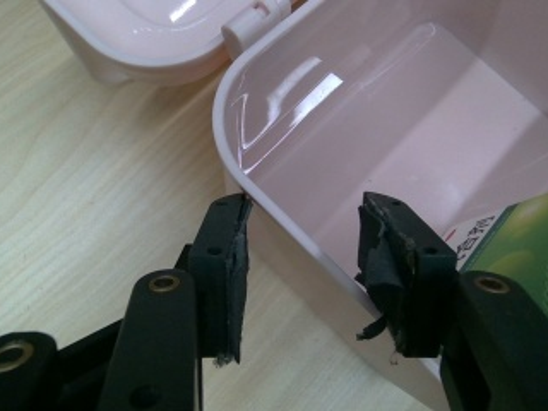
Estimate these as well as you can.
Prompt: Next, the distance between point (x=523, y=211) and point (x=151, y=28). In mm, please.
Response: The 3D distance between point (x=523, y=211) and point (x=151, y=28) comes to 158 mm.

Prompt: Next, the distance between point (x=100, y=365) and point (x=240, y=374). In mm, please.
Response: The 3D distance between point (x=100, y=365) and point (x=240, y=374) comes to 152 mm.

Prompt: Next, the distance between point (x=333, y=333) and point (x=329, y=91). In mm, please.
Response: The 3D distance between point (x=333, y=333) and point (x=329, y=91) comes to 150 mm.

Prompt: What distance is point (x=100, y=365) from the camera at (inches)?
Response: The distance from the camera to point (x=100, y=365) is 2.6 in.

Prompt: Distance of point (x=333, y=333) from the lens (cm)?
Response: The depth of point (x=333, y=333) is 21.1 cm.

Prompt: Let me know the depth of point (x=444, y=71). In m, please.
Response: From where the picture was taken, point (x=444, y=71) is about 0.257 m away.

